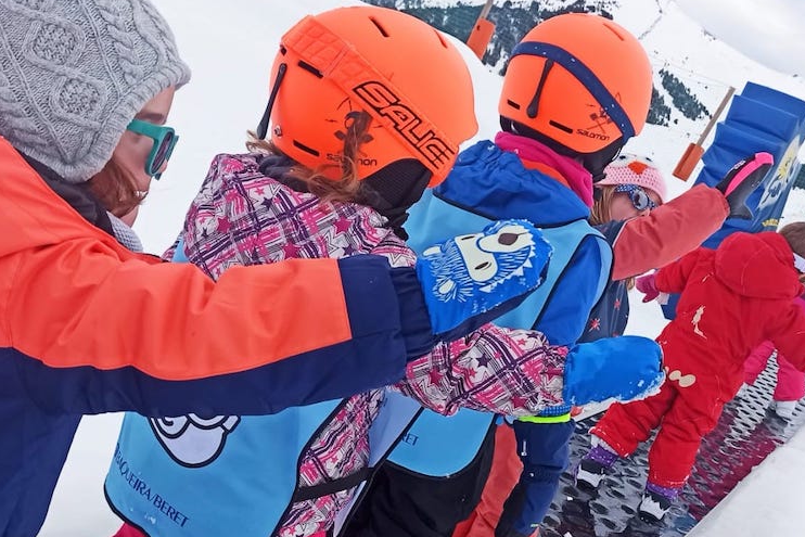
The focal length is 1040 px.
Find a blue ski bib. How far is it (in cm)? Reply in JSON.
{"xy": [565, 264], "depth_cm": 161.4}
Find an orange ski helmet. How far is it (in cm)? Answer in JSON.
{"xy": [372, 87], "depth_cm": 132.3}
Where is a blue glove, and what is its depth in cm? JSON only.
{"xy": [481, 276], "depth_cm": 93.1}
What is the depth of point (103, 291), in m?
0.887
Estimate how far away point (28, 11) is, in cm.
97.0
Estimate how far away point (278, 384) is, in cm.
91.8
